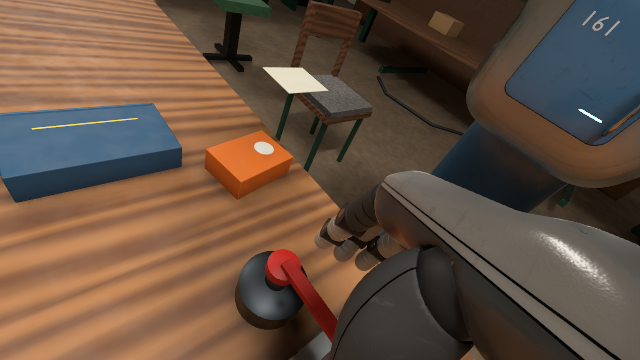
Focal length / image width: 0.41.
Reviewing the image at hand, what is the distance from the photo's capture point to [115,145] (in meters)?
0.442

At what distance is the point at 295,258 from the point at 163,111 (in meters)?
0.478

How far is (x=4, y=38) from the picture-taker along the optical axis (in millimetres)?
602

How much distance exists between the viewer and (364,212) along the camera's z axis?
194 mm

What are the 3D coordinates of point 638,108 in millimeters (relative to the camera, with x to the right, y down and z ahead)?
(447, -100, 387)

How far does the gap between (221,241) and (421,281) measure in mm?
404

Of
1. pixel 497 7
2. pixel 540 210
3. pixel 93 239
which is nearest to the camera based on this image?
pixel 93 239

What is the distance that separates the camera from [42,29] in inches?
26.40

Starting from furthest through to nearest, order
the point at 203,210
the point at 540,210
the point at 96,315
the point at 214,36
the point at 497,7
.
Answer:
1. the point at 497,7
2. the point at 214,36
3. the point at 540,210
4. the point at 203,210
5. the point at 96,315

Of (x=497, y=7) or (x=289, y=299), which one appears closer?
(x=289, y=299)

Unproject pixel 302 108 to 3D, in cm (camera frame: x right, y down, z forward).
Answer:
(-16.5, -67.4, 259.4)

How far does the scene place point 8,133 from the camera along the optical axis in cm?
39.2

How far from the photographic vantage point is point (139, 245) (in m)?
0.395

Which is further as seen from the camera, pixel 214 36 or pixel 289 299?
pixel 214 36

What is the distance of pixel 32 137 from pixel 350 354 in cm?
53.9

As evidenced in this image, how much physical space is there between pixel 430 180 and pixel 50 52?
0.871 m

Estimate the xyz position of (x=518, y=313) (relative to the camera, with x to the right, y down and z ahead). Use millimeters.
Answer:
(49, 33, 67)

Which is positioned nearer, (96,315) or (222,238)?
(96,315)

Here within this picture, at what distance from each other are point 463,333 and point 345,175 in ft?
6.615

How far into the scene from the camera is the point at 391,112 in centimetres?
326.2

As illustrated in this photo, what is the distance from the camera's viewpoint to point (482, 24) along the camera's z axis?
180.82 inches

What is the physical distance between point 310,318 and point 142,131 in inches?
16.60

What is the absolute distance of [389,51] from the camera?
534.9 centimetres
